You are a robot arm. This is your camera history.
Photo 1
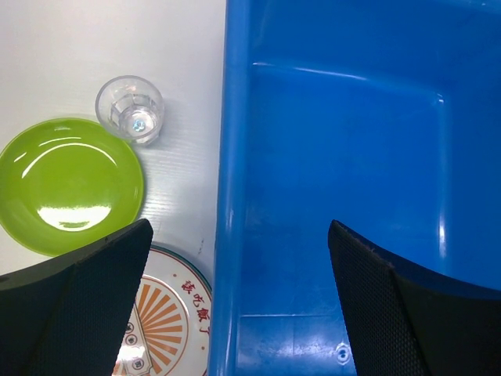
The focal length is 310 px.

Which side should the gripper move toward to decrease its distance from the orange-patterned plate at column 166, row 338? left
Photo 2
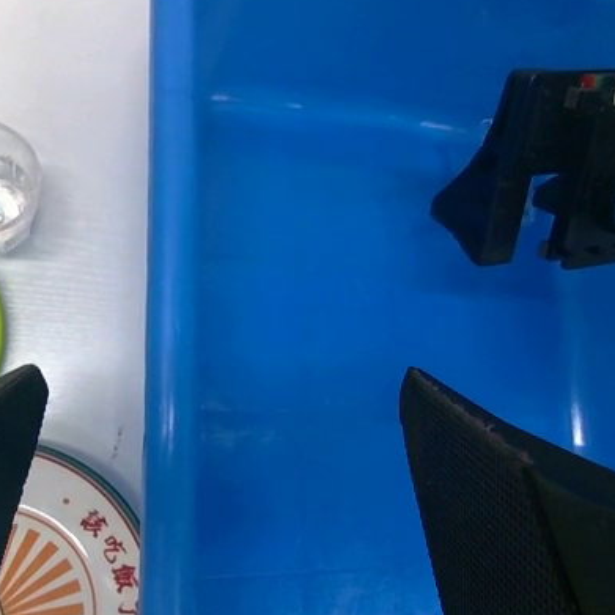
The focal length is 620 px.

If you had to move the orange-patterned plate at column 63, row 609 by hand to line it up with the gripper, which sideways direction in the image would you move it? right
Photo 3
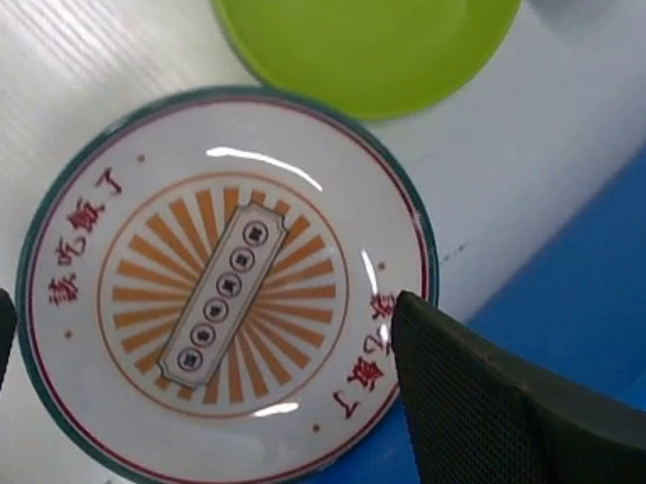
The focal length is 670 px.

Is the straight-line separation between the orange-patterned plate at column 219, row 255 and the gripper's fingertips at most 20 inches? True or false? true
